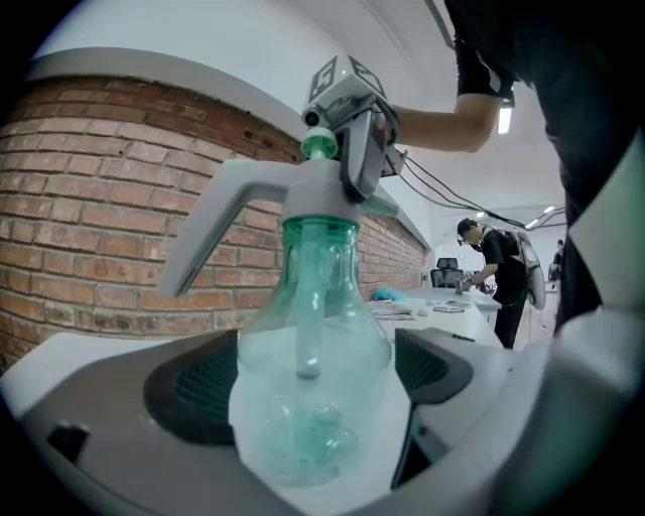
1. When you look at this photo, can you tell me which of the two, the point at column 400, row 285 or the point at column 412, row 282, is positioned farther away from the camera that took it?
point at column 412, row 282
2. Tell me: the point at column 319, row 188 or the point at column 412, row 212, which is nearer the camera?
point at column 319, row 188
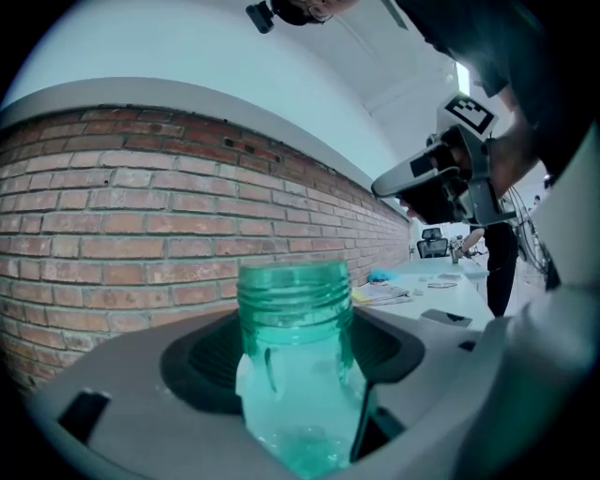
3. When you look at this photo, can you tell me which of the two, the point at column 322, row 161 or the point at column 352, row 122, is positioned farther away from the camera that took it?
point at column 352, row 122
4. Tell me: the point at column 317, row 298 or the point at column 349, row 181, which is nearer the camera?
point at column 317, row 298
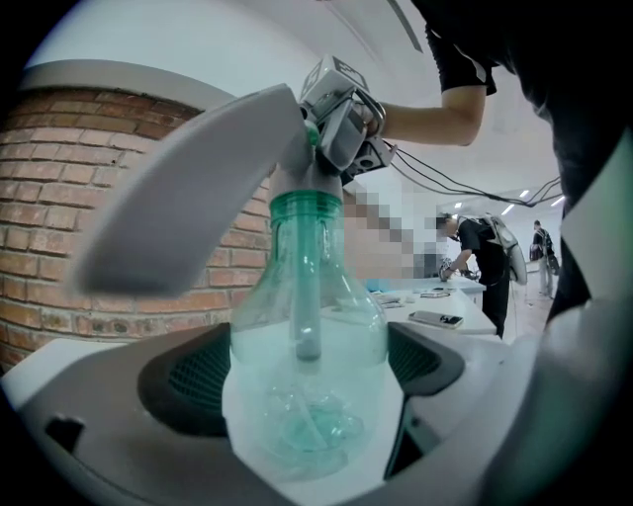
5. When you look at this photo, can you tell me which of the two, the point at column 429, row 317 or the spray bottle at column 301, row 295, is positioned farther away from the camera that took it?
point at column 429, row 317
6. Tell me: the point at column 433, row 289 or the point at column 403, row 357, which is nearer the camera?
point at column 403, row 357
